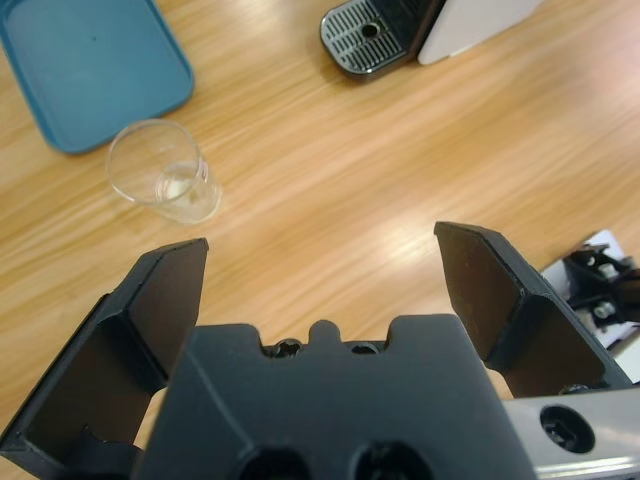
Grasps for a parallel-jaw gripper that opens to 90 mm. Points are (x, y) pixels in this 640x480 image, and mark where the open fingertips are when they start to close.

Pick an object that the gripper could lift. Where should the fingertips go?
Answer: [[126, 205], [194, 130]]

